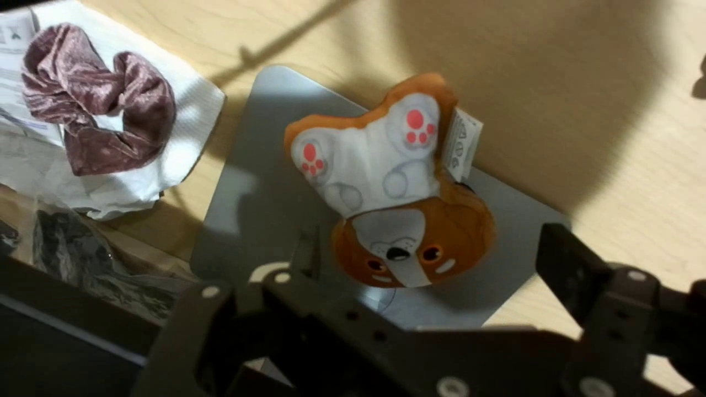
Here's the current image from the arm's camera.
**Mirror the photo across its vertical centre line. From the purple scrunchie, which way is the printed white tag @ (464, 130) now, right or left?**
left

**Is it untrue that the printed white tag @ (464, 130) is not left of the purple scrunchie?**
no

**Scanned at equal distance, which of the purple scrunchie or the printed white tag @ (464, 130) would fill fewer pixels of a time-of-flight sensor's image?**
the printed white tag

